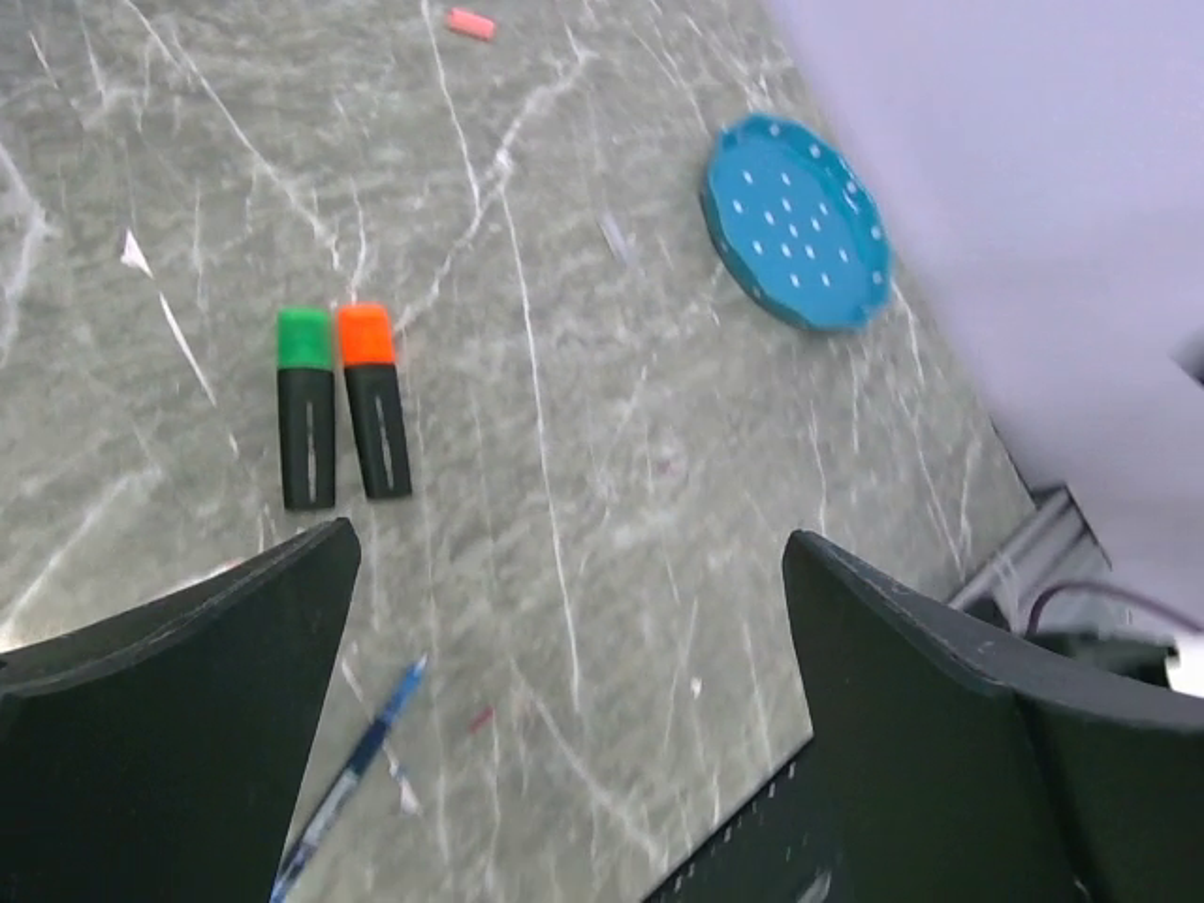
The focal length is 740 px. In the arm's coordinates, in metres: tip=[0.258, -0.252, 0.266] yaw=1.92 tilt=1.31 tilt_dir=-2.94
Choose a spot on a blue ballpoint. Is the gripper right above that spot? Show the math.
Blue ballpoint: at (348, 781)
Going straight down, the gripper lands at: (331, 662)
Offset right in the image ~ 0.014 m
Offset up in the image ~ -0.053 m
Image right, in the arm's axes = (cos(yaw), sin(yaw)) = (cos(1.92), sin(1.92)) = (-0.342, 0.940)
Image up, in the arm's axes = (-sin(yaw), cos(yaw)) = (-0.940, -0.342)
Move = offset right * image right + offset up * image up = 0.014 * (-0.342, 0.940) + (-0.053) * (-0.940, -0.342) = (0.045, 0.031) m
Goal = tip + move = (0.258, -0.252) + (0.045, 0.031) = (0.303, -0.221) m
Length of the move = sqrt(0.045**2 + 0.031**2) = 0.055 m
Lined up (within 0.02 m)? 0.055 >= 0.02, so no
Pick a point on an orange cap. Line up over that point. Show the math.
Orange cap: at (365, 333)
Going straight down, the gripper lands at: (331, 662)
Offset right in the image ~ -0.011 m (as if seen from straight overhead; perspective puts the point's pixel right of the landing spot)
Offset up in the image ~ 0.167 m
Image right, in the arm's axes = (cos(yaw), sin(yaw)) = (cos(1.92), sin(1.92)) = (-0.342, 0.940)
Image up, in the arm's axes = (-sin(yaw), cos(yaw)) = (-0.940, -0.342)
Move = offset right * image right + offset up * image up = -0.011 * (-0.342, 0.940) + 0.167 * (-0.940, -0.342) = (-0.153, -0.067) m
Goal = tip + move = (0.258, -0.252) + (-0.153, -0.067) = (0.105, -0.319) m
Length of the move = sqrt((-0.153)**2 + (-0.067)**2) = 0.167 m
Already lined up (within 0.02 m)? 0.167 >= 0.02, so no
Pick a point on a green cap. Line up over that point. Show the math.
Green cap: at (303, 339)
Going straight down, the gripper lands at: (331, 662)
Offset right in the image ~ -0.041 m
Offset up in the image ~ 0.154 m
Image right, in the arm's axes = (cos(yaw), sin(yaw)) = (cos(1.92), sin(1.92)) = (-0.342, 0.940)
Image up, in the arm's axes = (-sin(yaw), cos(yaw)) = (-0.940, -0.342)
Move = offset right * image right + offset up * image up = -0.041 * (-0.342, 0.940) + 0.154 * (-0.940, -0.342) = (-0.131, -0.091) m
Goal = tip + move = (0.258, -0.252) + (-0.131, -0.091) = (0.127, -0.343) m
Length of the move = sqrt((-0.131)**2 + (-0.091)**2) = 0.160 m
Already lined up (within 0.02 m)? 0.160 >= 0.02, so no
